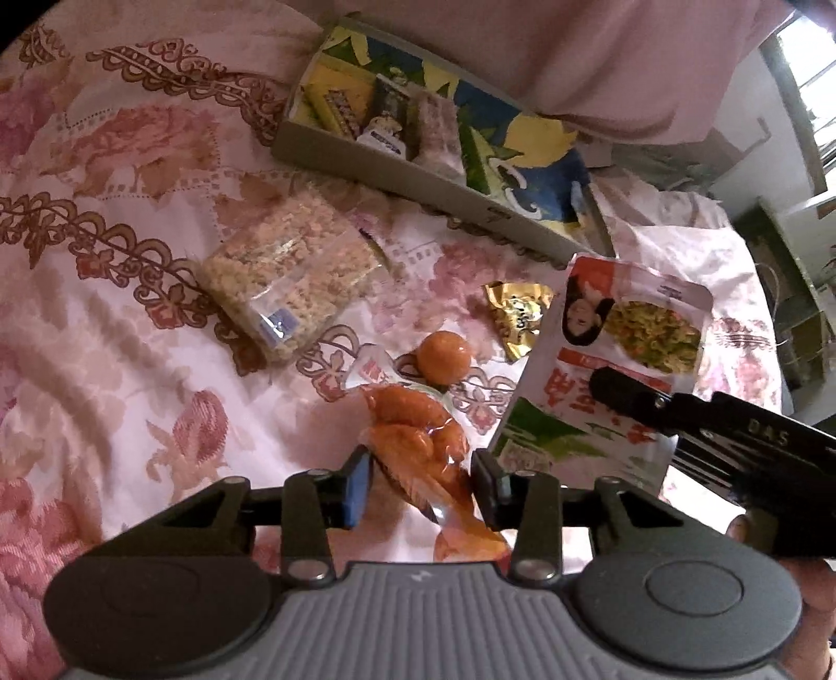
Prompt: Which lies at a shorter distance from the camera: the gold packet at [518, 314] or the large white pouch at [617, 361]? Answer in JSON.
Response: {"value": "large white pouch"}

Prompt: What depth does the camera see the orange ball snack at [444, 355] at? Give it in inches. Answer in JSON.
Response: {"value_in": 9.2}

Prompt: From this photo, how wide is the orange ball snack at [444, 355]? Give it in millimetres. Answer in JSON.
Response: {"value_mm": 35}

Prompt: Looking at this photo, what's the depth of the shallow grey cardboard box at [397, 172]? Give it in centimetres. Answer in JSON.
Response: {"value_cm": 26.0}

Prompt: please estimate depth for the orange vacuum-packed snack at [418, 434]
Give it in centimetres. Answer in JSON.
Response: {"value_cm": 15.1}

